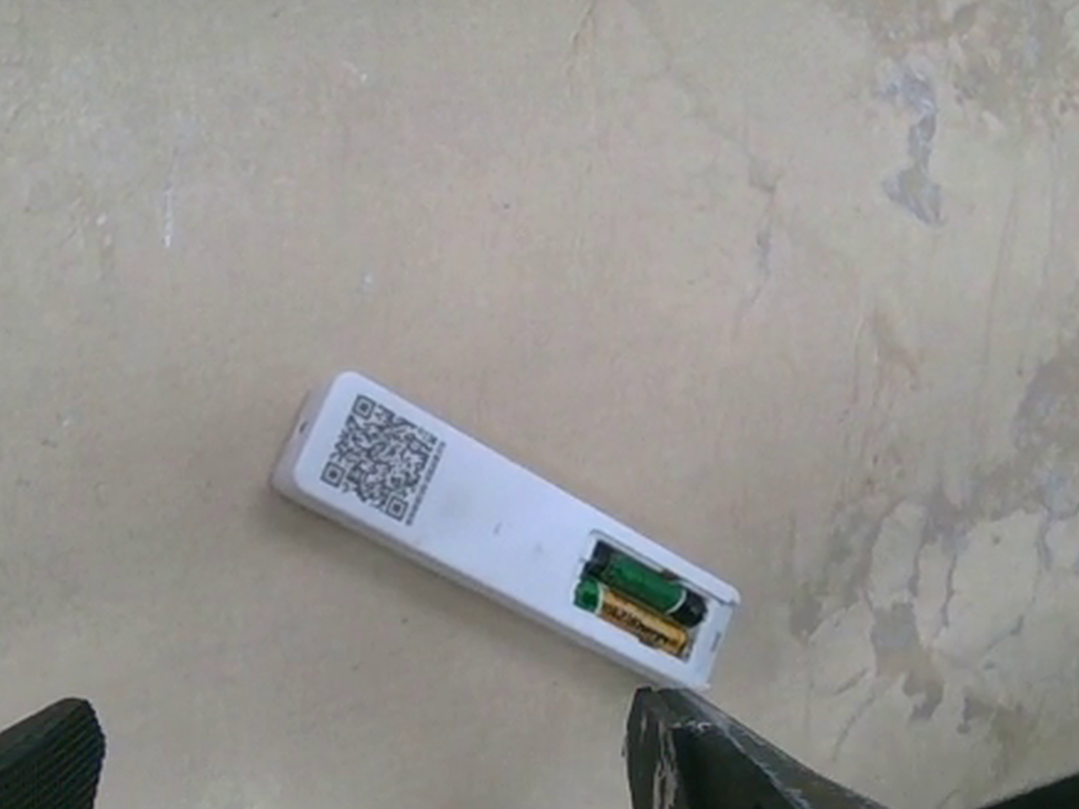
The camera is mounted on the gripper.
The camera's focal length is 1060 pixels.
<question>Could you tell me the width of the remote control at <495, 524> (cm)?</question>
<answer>3.6 cm</answer>
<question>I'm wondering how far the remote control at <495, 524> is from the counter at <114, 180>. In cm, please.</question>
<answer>13.4 cm</answer>
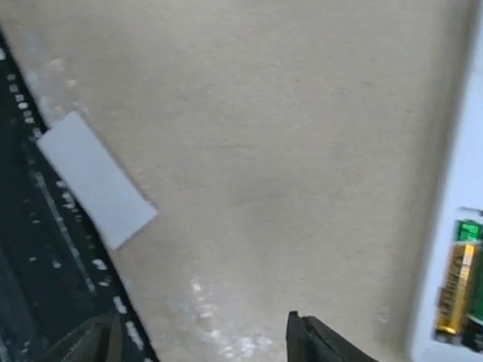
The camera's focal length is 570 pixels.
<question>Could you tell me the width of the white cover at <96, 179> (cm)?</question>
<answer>2.5 cm</answer>
